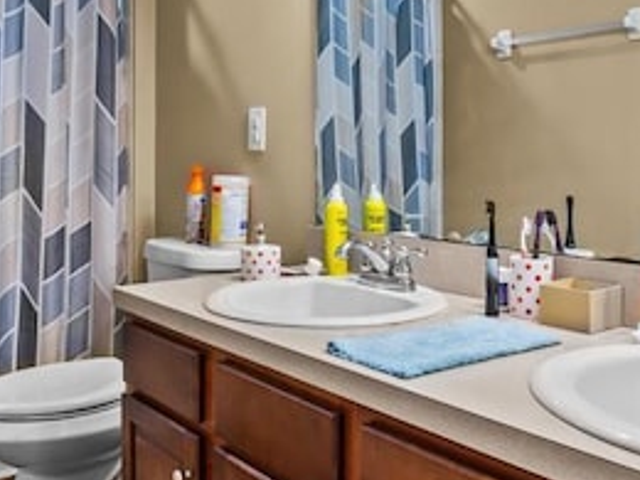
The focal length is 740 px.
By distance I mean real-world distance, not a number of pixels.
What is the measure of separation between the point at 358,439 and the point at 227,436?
0.33 metres

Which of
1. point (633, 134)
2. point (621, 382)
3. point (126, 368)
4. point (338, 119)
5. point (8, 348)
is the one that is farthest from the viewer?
point (8, 348)

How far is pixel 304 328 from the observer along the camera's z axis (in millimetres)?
1234

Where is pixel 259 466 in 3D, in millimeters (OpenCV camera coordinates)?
(-100, 363, 1215)

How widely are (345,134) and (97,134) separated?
1057 mm

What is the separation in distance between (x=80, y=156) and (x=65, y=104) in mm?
180

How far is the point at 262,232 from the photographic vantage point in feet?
6.88

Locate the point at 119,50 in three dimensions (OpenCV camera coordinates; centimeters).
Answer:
(-71, -67, 254)

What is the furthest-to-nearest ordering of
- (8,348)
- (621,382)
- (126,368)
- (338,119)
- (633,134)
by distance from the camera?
1. (8,348)
2. (338,119)
3. (126,368)
4. (633,134)
5. (621,382)

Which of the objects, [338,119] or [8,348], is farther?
[8,348]

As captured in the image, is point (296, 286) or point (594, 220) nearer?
point (594, 220)

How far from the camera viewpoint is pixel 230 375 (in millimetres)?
1275

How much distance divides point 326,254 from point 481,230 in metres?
0.40

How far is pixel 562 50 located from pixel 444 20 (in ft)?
1.02

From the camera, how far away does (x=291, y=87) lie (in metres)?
2.01

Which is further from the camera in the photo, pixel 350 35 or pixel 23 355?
pixel 23 355

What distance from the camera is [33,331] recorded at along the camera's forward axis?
247 cm

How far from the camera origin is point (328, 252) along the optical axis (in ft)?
5.89

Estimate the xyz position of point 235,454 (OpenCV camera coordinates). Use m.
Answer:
(-0.15, 0.36, 1.27)

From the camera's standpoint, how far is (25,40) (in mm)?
2351

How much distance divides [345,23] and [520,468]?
1296 millimetres

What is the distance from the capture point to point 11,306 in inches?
94.4

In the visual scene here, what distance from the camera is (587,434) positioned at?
30.9 inches
